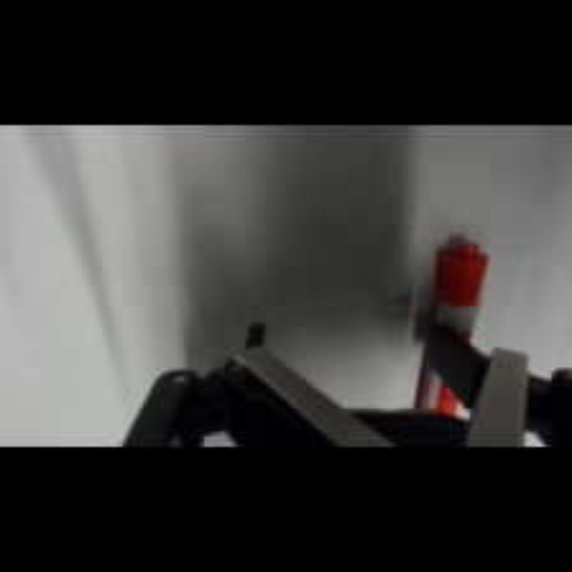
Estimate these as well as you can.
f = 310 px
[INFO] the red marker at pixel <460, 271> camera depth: 0.143 m.
